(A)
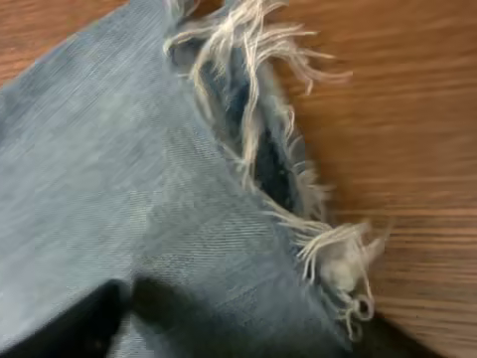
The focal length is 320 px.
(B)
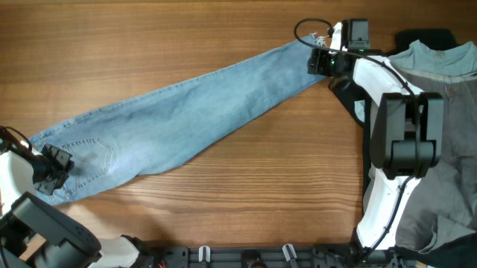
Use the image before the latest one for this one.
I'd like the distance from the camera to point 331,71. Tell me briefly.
Point 331,71 is at a depth of 10.5 centimetres.

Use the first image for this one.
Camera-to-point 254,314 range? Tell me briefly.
Measured from the camera, point 254,314 is 9.9 centimetres away.

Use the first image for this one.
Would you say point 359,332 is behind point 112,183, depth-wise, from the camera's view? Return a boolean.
false

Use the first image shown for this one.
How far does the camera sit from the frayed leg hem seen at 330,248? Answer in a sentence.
The picture puts the frayed leg hem seen at 330,248 at a depth of 9.5 centimetres.

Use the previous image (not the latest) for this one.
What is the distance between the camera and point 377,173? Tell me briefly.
Point 377,173 appears at a camera distance of 10.1 centimetres.

